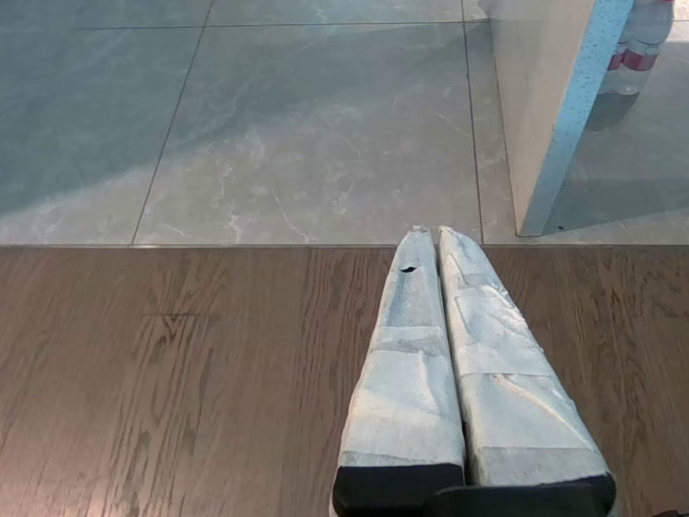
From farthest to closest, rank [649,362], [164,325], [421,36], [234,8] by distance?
1. [234,8]
2. [421,36]
3. [164,325]
4. [649,362]

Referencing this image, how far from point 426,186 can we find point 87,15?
39.14 inches

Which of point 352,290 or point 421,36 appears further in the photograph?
point 421,36

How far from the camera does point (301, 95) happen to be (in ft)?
3.603

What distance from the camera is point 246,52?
3.914ft

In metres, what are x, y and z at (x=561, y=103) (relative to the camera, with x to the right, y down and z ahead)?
(0.264, -0.188, 0.603)

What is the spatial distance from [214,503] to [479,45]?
3.423ft

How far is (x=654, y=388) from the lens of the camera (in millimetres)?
699

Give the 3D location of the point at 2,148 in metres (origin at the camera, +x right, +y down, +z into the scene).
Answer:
(-0.688, -0.221, 1.090)

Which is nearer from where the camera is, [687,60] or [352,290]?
[352,290]

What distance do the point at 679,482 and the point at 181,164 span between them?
983 mm

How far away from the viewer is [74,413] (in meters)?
0.769

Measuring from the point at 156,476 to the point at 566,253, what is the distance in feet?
2.330

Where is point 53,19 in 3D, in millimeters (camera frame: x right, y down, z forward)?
(-715, -590, 1329)

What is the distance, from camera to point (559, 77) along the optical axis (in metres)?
0.615

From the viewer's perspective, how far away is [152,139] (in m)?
1.068

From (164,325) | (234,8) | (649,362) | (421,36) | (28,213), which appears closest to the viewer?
(649,362)

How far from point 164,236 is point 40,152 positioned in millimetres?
368

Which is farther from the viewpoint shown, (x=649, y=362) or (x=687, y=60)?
(x=687, y=60)

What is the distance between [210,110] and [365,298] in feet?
1.834

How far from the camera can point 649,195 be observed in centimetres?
87.7

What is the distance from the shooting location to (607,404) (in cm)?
69.5

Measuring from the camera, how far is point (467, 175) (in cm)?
94.0
